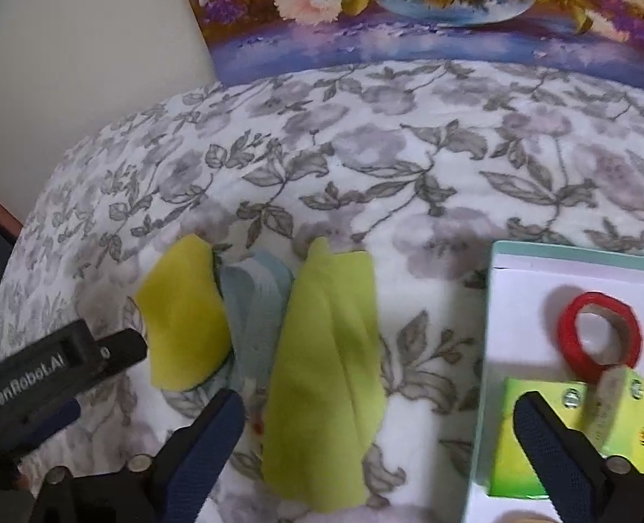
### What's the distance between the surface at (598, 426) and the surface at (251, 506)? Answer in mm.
207

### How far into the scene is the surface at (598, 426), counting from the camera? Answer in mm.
109

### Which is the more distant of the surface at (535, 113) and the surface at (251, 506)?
surface at (535, 113)

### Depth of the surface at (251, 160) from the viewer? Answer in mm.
321

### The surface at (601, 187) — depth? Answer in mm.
201

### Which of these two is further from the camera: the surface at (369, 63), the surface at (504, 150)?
surface at (369, 63)

